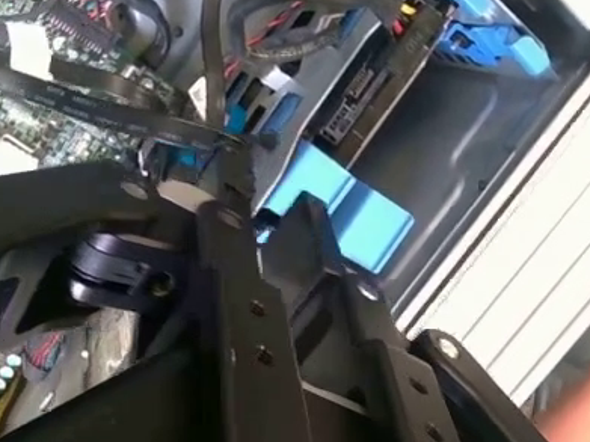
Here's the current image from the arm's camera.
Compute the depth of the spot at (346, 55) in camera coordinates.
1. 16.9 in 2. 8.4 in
2.
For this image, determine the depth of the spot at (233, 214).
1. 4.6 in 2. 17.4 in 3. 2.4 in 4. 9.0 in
1.
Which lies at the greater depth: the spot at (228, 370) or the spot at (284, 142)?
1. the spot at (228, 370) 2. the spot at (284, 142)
2.
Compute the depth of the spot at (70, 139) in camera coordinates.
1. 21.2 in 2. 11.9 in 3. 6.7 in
2.
